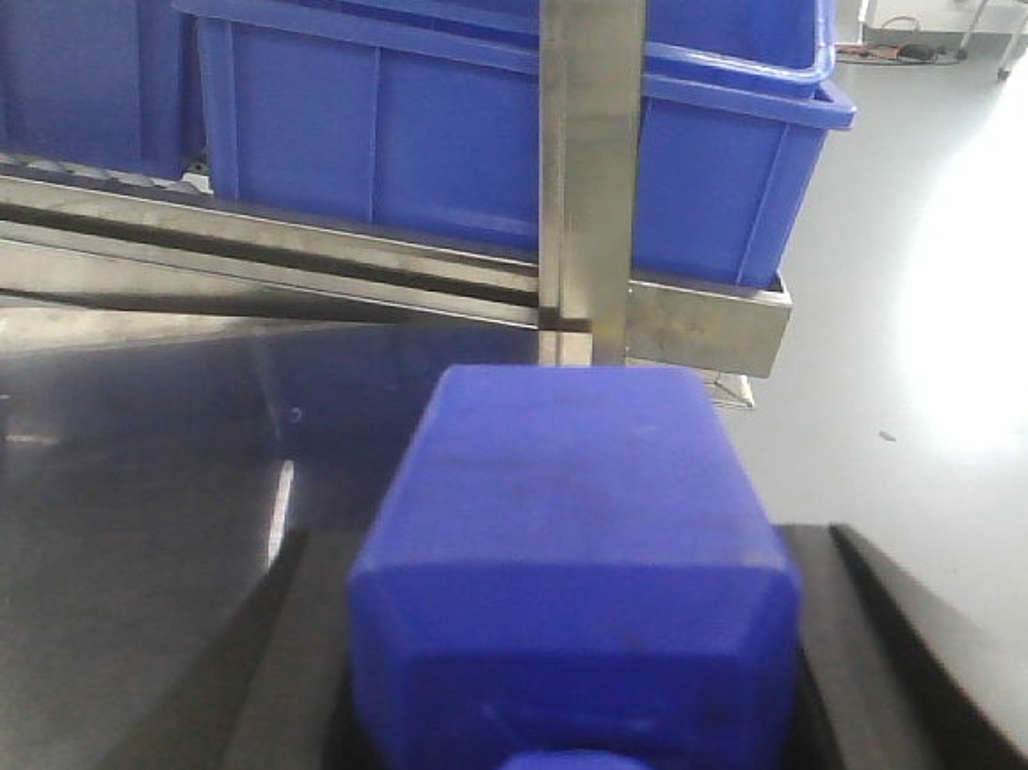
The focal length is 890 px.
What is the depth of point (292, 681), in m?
0.082
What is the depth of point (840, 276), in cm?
225.5
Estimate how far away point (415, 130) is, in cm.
62.6
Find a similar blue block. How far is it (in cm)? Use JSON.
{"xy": [575, 582], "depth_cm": 7.7}
